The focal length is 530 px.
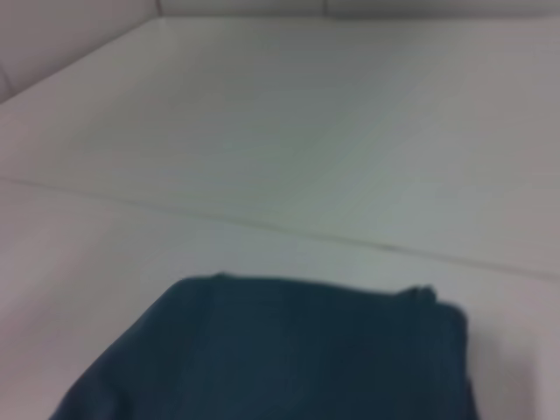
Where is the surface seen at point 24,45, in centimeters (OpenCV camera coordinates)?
(-44.1, -28.3, 90.5)

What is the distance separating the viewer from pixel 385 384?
11.46 inches

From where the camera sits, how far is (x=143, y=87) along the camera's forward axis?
81.2cm

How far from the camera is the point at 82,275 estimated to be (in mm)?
463

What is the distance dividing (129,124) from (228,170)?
21.3cm

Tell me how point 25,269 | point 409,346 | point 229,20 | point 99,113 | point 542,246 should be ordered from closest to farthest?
1. point 409,346
2. point 542,246
3. point 25,269
4. point 99,113
5. point 229,20

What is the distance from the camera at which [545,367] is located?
0.319 meters

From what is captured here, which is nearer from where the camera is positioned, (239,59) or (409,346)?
(409,346)

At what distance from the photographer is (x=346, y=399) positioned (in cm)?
29.0

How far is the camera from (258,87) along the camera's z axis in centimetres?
74.1

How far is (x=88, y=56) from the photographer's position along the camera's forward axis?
3.237 feet

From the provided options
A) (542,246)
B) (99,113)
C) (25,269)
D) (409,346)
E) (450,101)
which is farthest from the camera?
(99,113)

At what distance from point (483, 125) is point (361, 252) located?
23.2cm

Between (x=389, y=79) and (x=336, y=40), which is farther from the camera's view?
(x=336, y=40)

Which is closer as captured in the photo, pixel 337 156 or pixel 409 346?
pixel 409 346

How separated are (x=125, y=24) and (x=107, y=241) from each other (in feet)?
2.357

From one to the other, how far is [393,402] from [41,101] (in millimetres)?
753

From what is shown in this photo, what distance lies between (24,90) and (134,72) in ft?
0.679

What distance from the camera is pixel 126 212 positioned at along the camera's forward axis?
53.5cm

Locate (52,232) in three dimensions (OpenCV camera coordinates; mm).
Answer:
(-229, 19, 526)

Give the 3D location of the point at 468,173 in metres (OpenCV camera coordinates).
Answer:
(0.170, -0.036, 0.494)

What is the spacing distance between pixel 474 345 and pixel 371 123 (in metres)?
0.322

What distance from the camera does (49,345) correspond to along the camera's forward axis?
40.2cm
